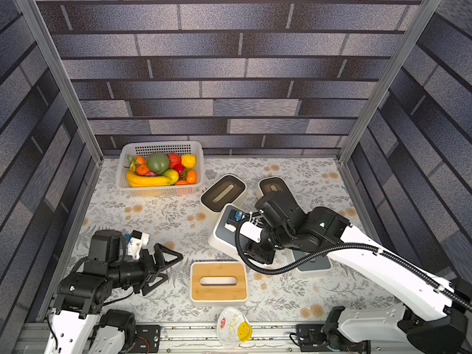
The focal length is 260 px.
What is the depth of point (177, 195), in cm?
108.5
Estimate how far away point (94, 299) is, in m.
0.470
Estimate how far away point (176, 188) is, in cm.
102.6
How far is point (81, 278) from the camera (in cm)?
48.8
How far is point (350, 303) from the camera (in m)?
0.820
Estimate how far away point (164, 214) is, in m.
1.036
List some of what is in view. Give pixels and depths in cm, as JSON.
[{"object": "instant noodle cup", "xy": [234, 329], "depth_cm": 69.1}, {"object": "yellow-green toy lemon", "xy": [172, 173], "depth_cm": 106.1}, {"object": "orange toy fruit", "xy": [191, 176], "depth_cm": 108.5}, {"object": "yellow toy banana", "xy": [134, 181], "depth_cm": 102.0}, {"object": "white plastic fruit basket", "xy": [146, 168], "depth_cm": 110.0}, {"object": "aluminium rail", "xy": [267, 333], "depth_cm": 78.1}]
